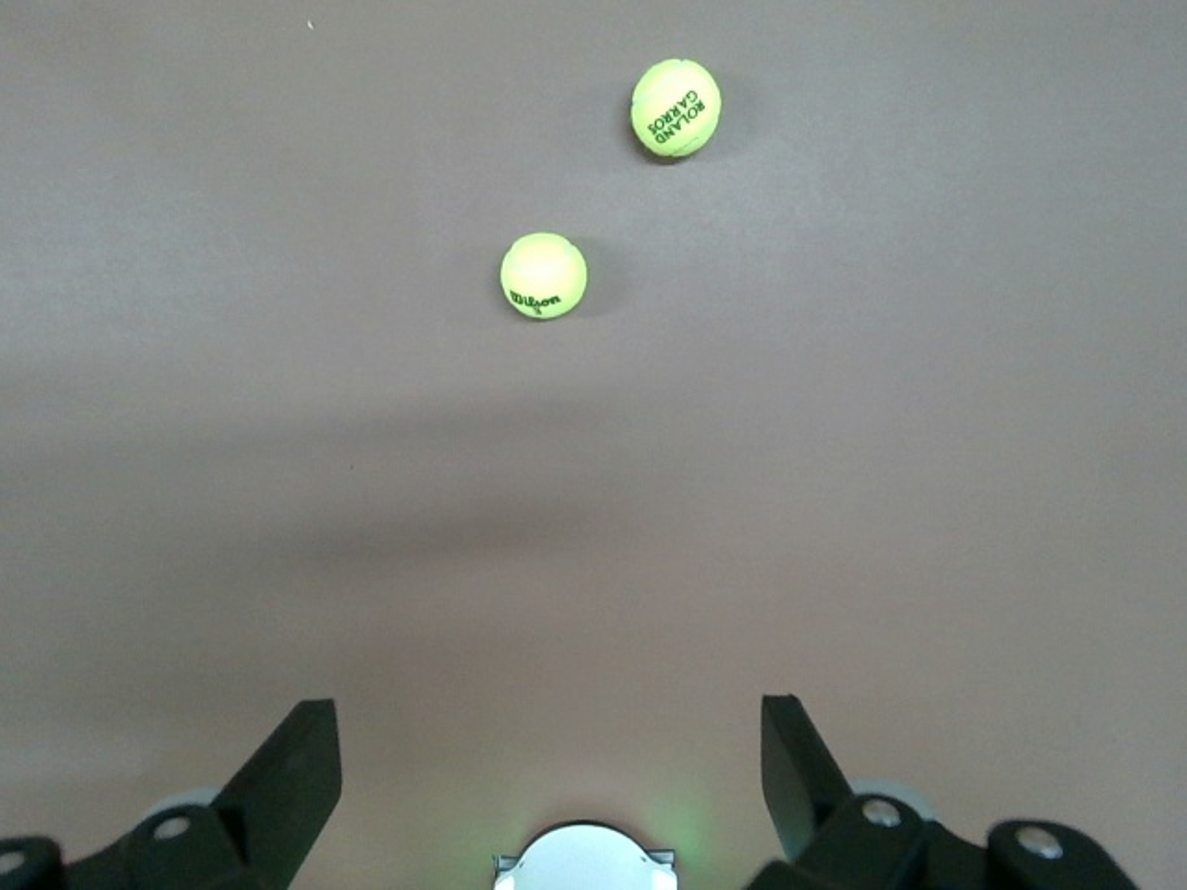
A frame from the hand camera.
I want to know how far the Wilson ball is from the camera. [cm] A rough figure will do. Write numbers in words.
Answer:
Fifty-five centimetres.
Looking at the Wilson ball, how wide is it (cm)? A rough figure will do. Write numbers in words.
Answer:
Seven centimetres.
